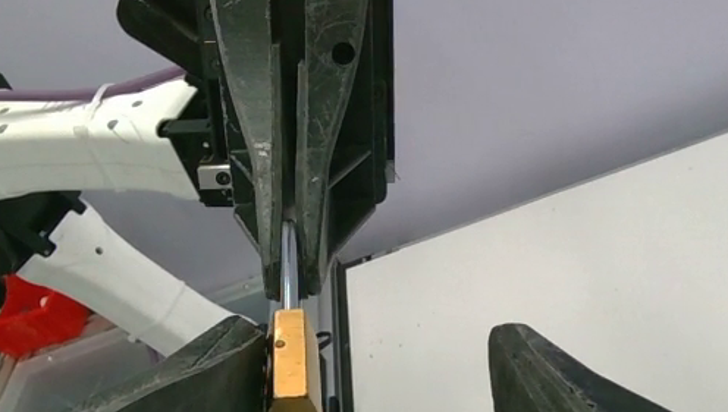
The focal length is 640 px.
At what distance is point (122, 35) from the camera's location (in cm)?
68.8

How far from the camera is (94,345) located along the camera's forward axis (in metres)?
0.95

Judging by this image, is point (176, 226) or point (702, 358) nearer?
point (702, 358)

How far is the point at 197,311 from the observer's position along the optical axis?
22.19 inches

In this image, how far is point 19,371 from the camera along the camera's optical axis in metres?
0.98

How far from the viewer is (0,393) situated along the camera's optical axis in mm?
961

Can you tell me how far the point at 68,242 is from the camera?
500 mm

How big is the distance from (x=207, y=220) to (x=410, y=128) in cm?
29.7

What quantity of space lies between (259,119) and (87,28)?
562 millimetres

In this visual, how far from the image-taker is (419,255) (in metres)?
0.82

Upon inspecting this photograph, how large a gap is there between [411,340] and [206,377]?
63.3cm

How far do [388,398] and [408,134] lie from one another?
0.32m

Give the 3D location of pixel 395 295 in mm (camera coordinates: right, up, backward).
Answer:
(40, -112, -782)

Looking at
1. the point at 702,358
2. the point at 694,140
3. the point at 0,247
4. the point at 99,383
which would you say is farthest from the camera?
the point at 99,383

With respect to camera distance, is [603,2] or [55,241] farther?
[603,2]

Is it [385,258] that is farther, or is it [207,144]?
[385,258]

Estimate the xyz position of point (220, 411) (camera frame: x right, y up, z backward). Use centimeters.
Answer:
(-2.5, -3.6, -11.0)

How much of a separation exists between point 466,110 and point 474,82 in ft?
0.12

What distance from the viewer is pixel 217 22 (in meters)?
0.22

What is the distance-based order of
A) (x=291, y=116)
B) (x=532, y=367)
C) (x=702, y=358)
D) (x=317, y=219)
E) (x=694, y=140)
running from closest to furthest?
(x=532, y=367), (x=317, y=219), (x=291, y=116), (x=702, y=358), (x=694, y=140)

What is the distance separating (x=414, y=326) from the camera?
28.70 inches

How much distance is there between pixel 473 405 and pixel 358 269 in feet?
0.92

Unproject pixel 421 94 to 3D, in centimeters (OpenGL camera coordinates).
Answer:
(6.9, 13.0, -75.3)
